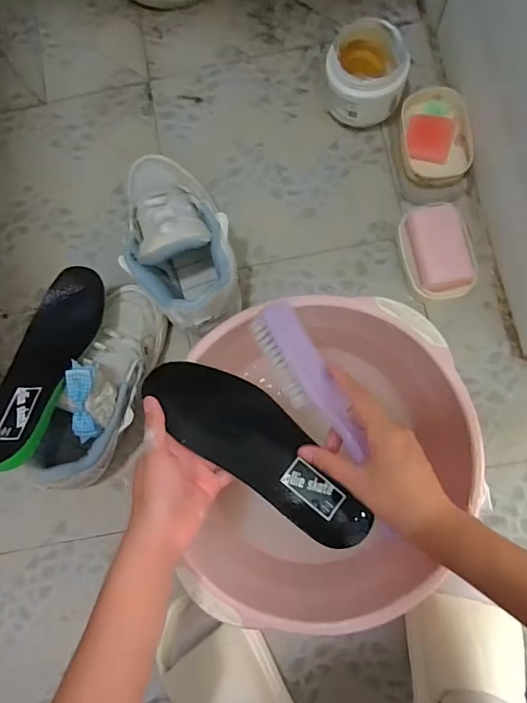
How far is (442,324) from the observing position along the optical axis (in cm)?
57.2

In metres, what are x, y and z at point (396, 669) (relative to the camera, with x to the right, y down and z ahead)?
(0.149, 0.355, 0.503)

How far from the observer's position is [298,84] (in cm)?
65.4

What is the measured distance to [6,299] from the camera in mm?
630

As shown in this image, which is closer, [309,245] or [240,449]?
[240,449]

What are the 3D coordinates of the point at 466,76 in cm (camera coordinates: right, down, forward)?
(25.1, -33.8, 57.0)

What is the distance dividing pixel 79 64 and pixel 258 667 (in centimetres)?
80.8

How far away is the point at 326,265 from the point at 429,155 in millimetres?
209

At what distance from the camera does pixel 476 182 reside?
589 millimetres

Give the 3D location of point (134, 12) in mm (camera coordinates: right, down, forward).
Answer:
(-191, -502, 687)

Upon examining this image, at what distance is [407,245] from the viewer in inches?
22.74

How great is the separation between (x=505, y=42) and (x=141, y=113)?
45.2 centimetres

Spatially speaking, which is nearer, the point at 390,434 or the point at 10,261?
the point at 390,434

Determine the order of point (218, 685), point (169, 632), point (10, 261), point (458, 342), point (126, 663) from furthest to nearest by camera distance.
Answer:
point (10, 261) → point (458, 342) → point (169, 632) → point (218, 685) → point (126, 663)

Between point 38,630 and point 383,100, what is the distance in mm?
776

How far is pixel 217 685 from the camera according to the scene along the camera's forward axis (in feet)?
1.487

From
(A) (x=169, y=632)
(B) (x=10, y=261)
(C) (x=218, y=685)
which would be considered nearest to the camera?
(C) (x=218, y=685)

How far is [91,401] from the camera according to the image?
0.476 metres

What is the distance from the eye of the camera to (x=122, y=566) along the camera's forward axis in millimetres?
336

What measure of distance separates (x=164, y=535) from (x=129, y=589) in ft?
0.144

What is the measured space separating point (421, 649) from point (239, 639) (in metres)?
0.192

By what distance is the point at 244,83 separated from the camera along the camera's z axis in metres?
0.653
